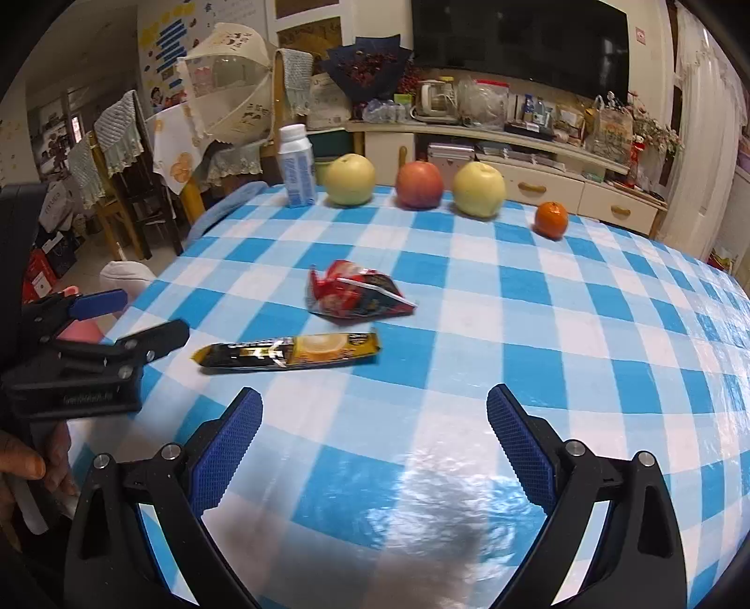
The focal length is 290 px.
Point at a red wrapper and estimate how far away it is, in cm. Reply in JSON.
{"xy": [350, 290], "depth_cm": 22.7}
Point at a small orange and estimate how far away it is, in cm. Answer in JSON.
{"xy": [551, 220], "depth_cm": 32.8}
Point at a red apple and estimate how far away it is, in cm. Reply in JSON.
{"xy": [417, 180], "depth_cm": 37.4}
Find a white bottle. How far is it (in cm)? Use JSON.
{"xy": [295, 149], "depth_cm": 37.5}
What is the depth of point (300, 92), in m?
1.13
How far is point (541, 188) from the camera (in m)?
1.15
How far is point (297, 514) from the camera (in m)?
0.14
